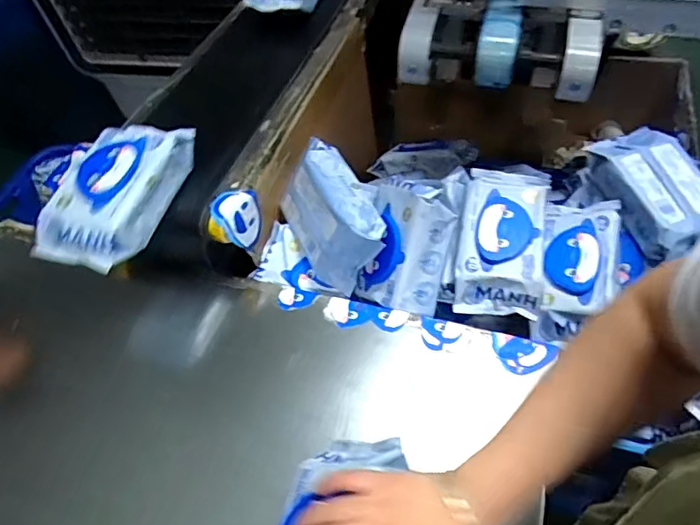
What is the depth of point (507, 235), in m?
0.684
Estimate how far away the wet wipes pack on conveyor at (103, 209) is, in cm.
68.1
